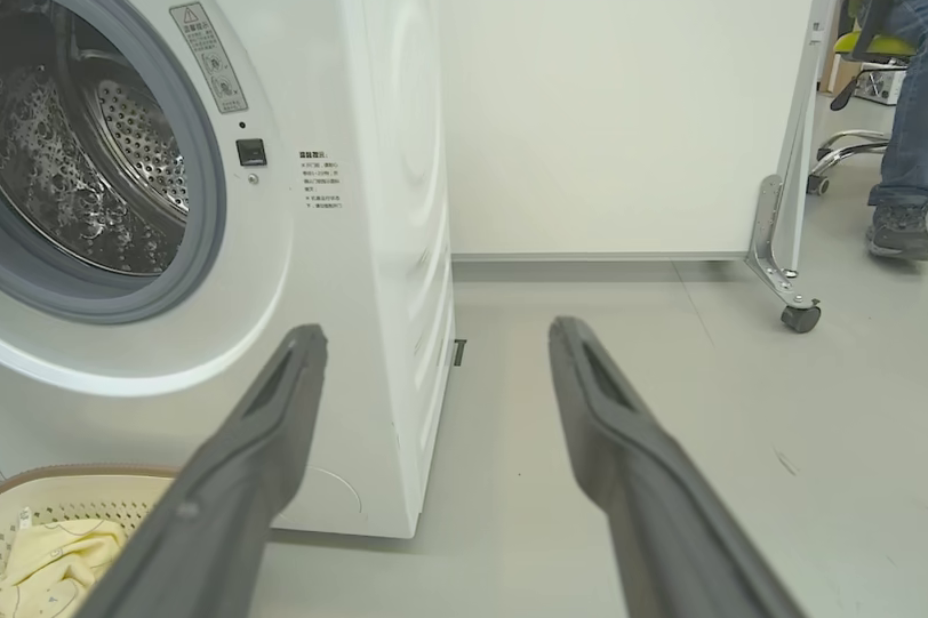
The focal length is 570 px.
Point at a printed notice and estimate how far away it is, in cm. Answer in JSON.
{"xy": [317, 167], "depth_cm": 43.3}
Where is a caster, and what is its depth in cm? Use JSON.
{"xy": [799, 319], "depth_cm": 94.9}
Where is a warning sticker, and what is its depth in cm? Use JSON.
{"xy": [190, 16], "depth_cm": 40.8}
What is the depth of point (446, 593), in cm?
58.9
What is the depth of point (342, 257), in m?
0.47
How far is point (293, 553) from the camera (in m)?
0.64
